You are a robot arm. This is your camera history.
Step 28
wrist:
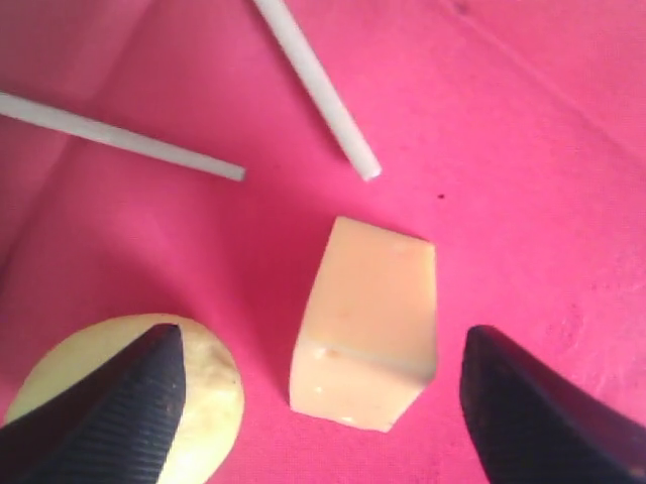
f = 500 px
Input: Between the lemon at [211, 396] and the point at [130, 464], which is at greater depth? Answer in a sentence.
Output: Between the lemon at [211, 396] and the point at [130, 464], the greater distance from the camera belongs to the lemon at [211, 396].
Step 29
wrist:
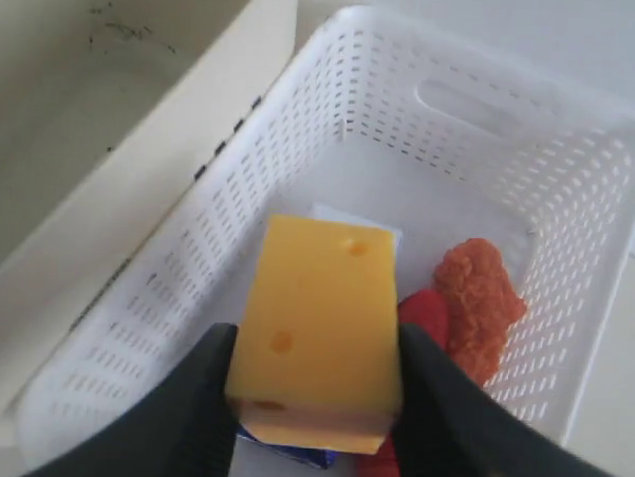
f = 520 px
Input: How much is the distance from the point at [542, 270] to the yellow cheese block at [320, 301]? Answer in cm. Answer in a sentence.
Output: The actual distance between the point at [542, 270] and the yellow cheese block at [320, 301] is close to 16.7 centimeters.
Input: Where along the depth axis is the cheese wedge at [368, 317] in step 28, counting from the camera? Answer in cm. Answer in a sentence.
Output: Measured from the camera, the cheese wedge at [368, 317] in step 28 is 12.4 centimeters away.
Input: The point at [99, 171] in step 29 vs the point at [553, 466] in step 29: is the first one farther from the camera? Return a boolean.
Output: True
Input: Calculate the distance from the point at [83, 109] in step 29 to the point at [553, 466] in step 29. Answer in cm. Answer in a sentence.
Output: The Euclidean distance from the point at [83, 109] in step 29 to the point at [553, 466] in step 29 measures 30.9 centimeters.
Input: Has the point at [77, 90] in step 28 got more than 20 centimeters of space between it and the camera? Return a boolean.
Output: False
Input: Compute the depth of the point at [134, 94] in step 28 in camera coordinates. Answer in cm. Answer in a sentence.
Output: Relative to the camera, the point at [134, 94] in step 28 sits at a depth of 15.3 centimeters.
